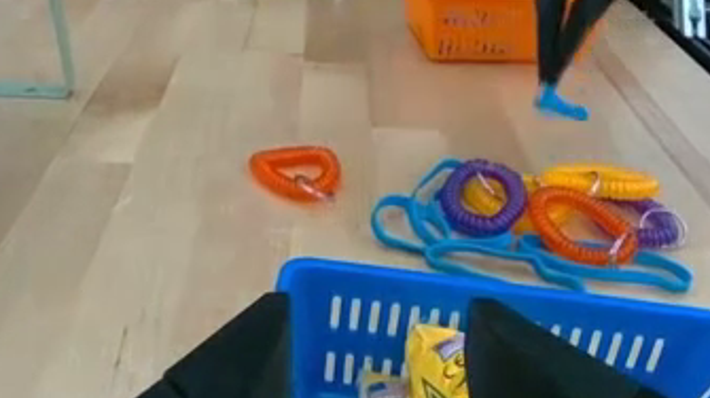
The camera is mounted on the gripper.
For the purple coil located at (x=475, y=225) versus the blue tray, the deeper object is the purple coil.
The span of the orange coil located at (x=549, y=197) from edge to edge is 53 millimeters.
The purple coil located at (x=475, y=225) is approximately 44 millimeters in width.
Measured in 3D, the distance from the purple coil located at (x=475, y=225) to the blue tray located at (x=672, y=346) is 120 millimeters.
